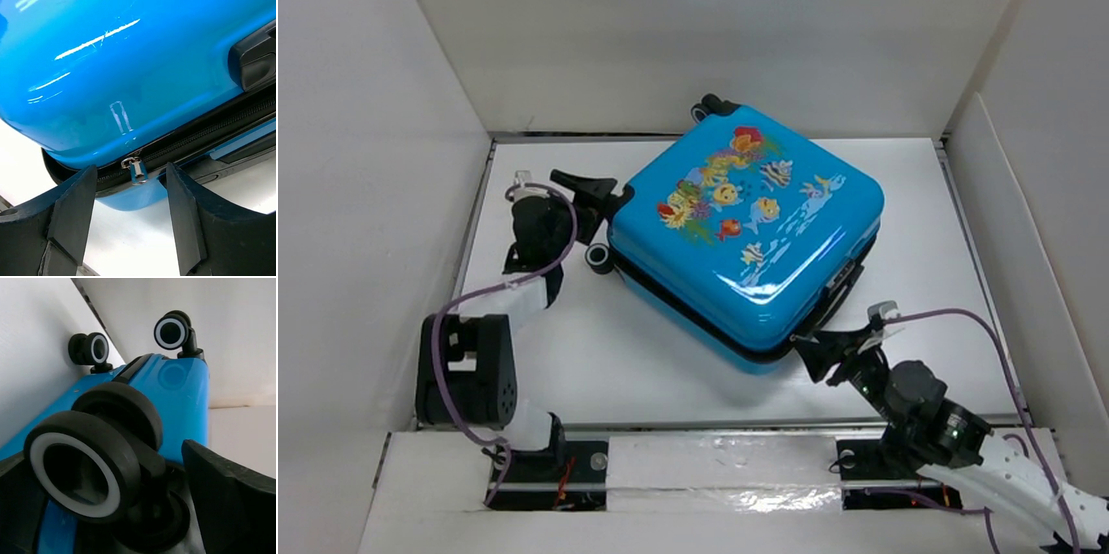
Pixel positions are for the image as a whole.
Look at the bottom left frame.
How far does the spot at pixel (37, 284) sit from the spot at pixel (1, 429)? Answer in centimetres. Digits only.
21.6
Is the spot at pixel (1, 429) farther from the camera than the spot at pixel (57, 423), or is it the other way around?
spot at pixel (1, 429)
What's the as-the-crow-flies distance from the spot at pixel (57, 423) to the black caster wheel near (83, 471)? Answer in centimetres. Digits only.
2.4
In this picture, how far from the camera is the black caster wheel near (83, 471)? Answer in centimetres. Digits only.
9.5
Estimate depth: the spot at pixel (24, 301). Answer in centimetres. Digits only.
30.2
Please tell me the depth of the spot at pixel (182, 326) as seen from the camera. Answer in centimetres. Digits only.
35.5
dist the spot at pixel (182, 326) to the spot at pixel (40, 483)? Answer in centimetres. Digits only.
32.2
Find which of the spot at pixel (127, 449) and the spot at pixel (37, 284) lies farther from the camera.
spot at pixel (37, 284)
